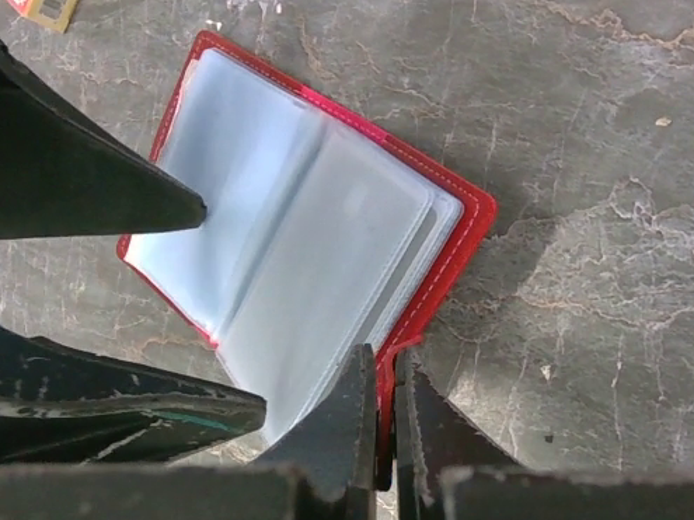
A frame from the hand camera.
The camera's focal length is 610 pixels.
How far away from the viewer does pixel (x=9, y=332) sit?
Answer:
about 123 mm
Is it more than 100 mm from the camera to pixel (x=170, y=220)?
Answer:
yep
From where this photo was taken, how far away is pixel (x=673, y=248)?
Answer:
about 153 mm
